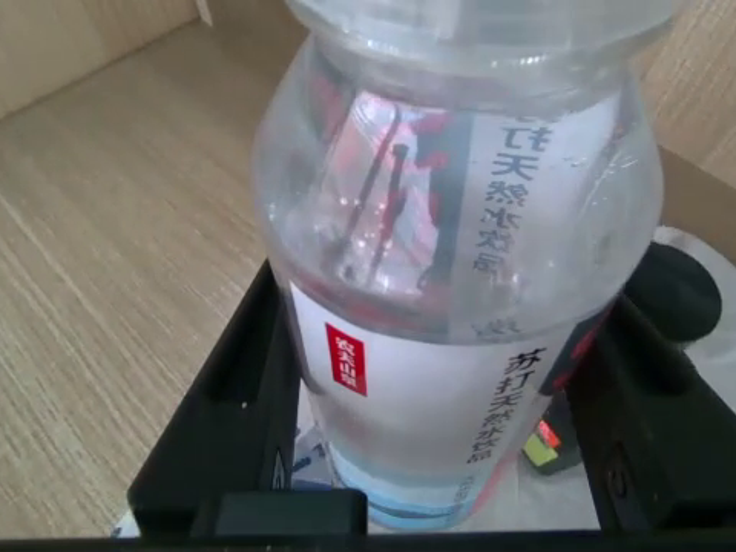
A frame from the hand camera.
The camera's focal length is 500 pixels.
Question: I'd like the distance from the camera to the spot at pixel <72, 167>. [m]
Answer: Estimated at 0.319 m.

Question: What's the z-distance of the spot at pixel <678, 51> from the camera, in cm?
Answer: About 26.2 cm.

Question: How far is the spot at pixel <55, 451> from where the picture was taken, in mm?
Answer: The depth is 238 mm.

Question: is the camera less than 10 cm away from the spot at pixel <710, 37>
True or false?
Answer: false

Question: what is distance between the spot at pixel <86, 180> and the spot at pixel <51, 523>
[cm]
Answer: About 19.7 cm.

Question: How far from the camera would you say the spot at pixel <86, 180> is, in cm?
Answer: Somewhere near 31.5 cm.

